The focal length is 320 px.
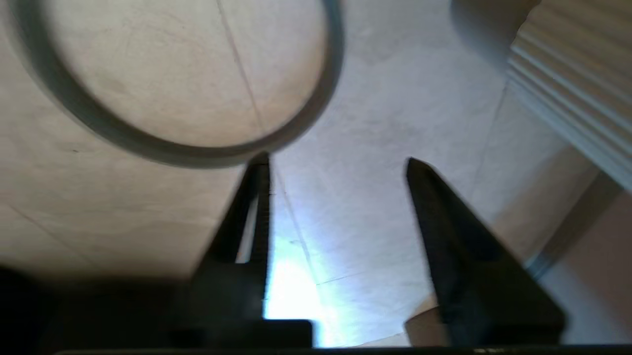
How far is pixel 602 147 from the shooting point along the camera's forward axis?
0.185 metres

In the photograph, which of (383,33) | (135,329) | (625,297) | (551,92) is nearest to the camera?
(551,92)

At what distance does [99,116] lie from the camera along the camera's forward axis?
30.3 centimetres

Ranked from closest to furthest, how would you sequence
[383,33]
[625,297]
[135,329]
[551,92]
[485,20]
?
[551,92] < [485,20] < [383,33] < [135,329] < [625,297]

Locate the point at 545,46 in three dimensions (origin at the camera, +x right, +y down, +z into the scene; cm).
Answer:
(15.3, -8.8, 20.5)

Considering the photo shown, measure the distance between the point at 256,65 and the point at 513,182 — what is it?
50.2cm

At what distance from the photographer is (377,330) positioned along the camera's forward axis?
0.991 m

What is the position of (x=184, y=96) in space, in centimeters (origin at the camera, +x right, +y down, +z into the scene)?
(-13.0, -8.2, 31.6)

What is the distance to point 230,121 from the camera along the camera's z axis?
0.348 meters

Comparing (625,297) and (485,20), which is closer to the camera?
(485,20)

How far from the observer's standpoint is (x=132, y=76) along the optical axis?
0.290m

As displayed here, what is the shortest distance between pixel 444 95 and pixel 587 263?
2.028 ft

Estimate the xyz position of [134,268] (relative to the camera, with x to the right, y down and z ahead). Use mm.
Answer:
(-287, 143, 501)

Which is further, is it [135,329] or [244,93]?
[135,329]

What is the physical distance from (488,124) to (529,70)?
238 mm

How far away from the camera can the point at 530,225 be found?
0.695 m

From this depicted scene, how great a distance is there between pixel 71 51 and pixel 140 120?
0.263ft

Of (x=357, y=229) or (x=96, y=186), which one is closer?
(x=96, y=186)

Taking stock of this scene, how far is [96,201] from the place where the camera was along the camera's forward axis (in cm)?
38.8

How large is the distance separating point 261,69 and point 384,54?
0.427ft

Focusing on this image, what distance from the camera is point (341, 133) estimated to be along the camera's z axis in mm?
397

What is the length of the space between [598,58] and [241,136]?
1.018ft

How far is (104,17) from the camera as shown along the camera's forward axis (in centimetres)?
25.2
